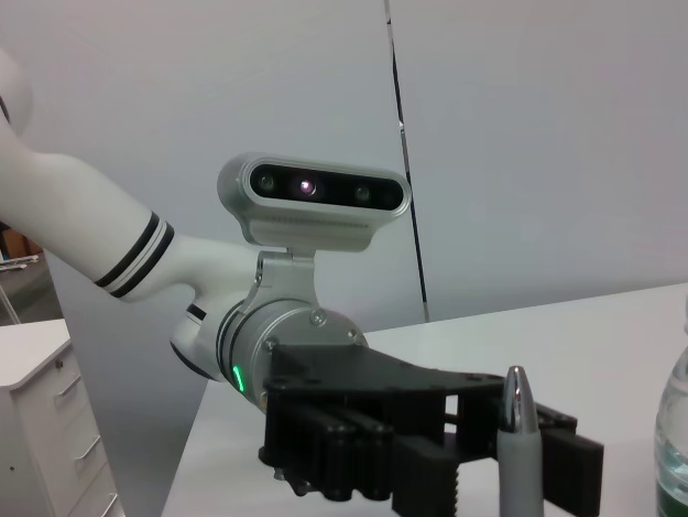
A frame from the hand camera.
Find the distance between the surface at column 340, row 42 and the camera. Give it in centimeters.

Measured from the camera, the surface at column 340, row 42 is 69.4 centimeters away.

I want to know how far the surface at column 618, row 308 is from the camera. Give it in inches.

The camera sees the surface at column 618, row 308 at a depth of 28.2 inches.

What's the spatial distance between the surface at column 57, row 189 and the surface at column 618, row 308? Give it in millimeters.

A string stretched from the surface at column 57, row 189 to the surface at column 618, row 308 would measure 573 millimeters.

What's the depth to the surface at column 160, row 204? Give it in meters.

Along the camera's viewing axis, the surface at column 160, row 204 is 0.739 meters out.

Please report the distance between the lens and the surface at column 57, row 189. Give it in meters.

Measured from the camera, the surface at column 57, row 189 is 0.378 meters away.

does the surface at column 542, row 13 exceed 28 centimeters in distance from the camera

yes

